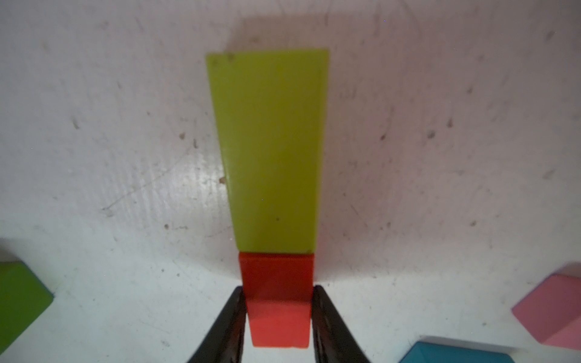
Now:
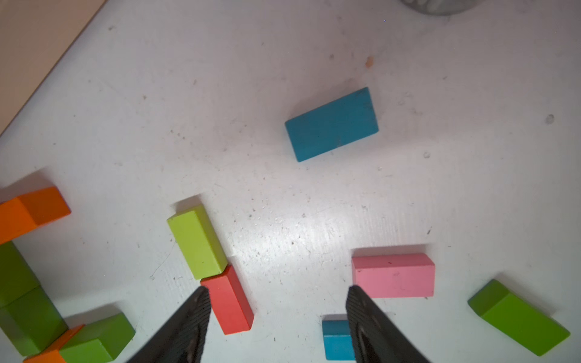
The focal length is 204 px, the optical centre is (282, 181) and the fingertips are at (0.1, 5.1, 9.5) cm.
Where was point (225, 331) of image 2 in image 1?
[258, 342]
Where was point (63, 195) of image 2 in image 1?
out of view
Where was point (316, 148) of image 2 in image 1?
out of view
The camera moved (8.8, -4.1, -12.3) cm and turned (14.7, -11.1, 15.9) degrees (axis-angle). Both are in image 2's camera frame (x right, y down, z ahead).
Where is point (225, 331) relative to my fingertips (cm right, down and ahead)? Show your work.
In image 1: (258, 342)
Lens distortion: small
With the camera's turn undone = (258, 342) rotated by (-14.7, 11.1, -15.9) degrees = (365, 451)
Shift in x = 365 - 225 = 140 px
Pixels from centre = 365 - 282 = 83 px
Depth = (focal length * move right - pixels from centre * move ahead) / shift = (204 * 8.8 - 83 * (-12.3)) / 140 = (1795.2 - (-1020.9)) / 140 = 2816.1 / 140 = 20.1 cm
Right of the camera ~ -5.6 cm
Down from the camera ~ 13.8 cm
From the fingertips = (right, down, depth) - fingertips = (-5.6, 13.8, 20.1) - (0.1, 5.1, 9.5) = (-5.7, 8.7, 10.6) cm
Between the fingers? no
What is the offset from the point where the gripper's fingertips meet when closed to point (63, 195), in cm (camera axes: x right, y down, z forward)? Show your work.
In image 1: out of view, so can't triangulate
Estimated depth ~ 20.2 cm
Right of the camera = (x - centre x) * depth / focal length = (63 - 282) * 20.2 / 204 = -21.7 cm
Down from the camera = (y - centre y) * depth / focal length = (195 - 181) * 20.2 / 204 = 1.4 cm
From the fingertips = (right, down, depth) - fingertips = (-21.7, 1.4, 20.2) - (0.1, 5.1, 9.5) = (-21.8, -3.7, 10.7) cm
Between the fingers? no
